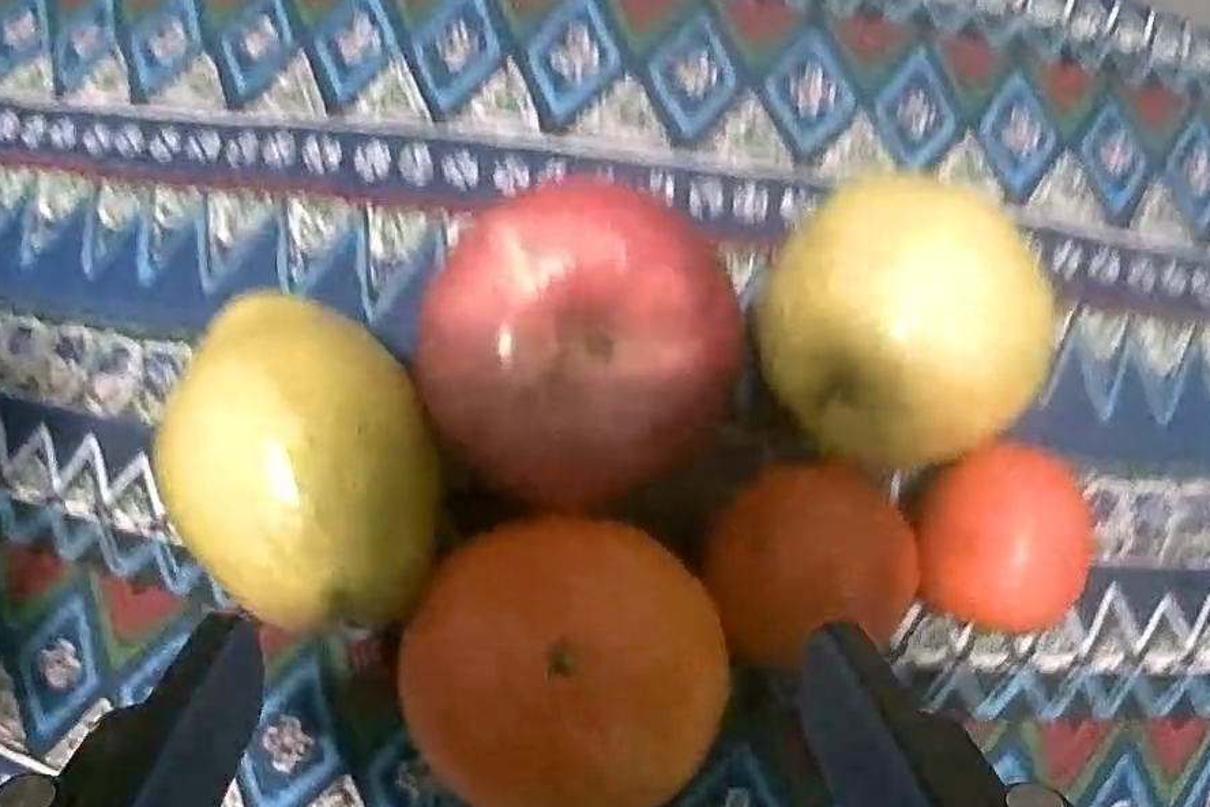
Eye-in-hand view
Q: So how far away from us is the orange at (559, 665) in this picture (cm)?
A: I'd estimate 14.3 centimeters.
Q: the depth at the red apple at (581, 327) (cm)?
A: It's roughly 16.2 centimeters from the lens.
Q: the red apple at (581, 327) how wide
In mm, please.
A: Just about 63 millimeters.
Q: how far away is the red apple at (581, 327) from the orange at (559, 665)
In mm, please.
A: Somewhere around 64 millimeters.
